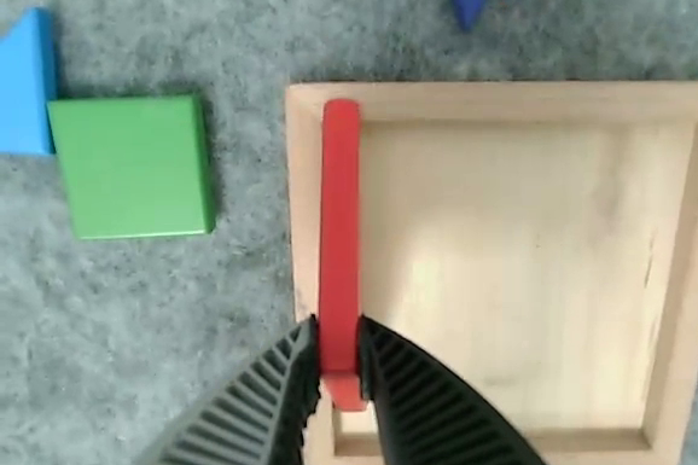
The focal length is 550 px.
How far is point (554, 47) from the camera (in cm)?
12.9
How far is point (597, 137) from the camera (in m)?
0.129
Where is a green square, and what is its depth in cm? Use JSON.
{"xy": [135, 164], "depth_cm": 12.6}
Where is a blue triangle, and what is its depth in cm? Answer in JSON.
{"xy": [30, 82], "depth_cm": 12.2}
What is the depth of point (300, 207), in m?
0.132
